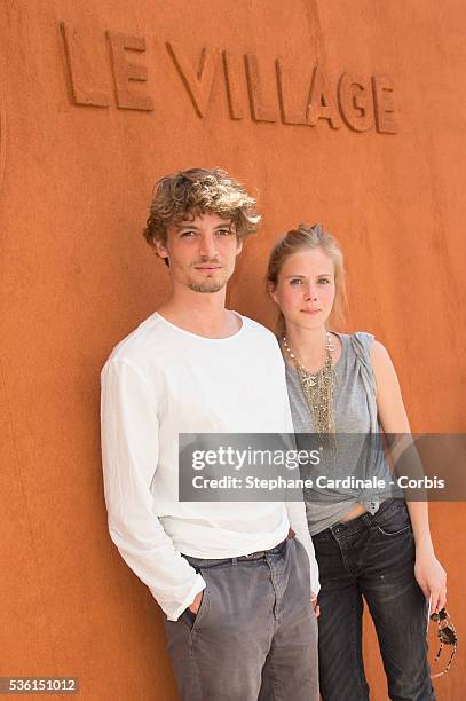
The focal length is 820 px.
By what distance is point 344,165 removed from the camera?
3.03 meters

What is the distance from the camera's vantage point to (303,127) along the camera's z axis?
2.94m

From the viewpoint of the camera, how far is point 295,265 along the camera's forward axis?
99.6 inches

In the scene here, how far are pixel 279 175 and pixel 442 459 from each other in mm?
1294

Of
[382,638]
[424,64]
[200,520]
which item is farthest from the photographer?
[424,64]

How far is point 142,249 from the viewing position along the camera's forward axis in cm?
252

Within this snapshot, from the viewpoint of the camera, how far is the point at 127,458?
2.08 meters

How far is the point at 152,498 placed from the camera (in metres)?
2.13

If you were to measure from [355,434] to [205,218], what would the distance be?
80 cm

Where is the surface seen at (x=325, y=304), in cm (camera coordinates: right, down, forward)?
(28, -14, 252)

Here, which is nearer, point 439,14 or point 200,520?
point 200,520

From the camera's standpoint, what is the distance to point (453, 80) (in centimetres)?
335

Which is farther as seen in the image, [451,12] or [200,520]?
[451,12]

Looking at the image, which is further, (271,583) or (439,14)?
(439,14)

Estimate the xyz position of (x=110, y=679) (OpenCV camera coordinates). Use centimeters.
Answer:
(-35, 95, 238)

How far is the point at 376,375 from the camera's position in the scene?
2592mm

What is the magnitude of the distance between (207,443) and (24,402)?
1.72 ft

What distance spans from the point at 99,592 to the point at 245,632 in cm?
49

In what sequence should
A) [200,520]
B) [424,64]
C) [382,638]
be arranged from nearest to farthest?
[200,520] < [382,638] < [424,64]

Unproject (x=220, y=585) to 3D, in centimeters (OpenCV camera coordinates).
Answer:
(-3, 61, 212)

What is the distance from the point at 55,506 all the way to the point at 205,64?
1.47 metres

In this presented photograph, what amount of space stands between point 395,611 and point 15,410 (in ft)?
4.20

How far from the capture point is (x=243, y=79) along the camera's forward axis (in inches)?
110
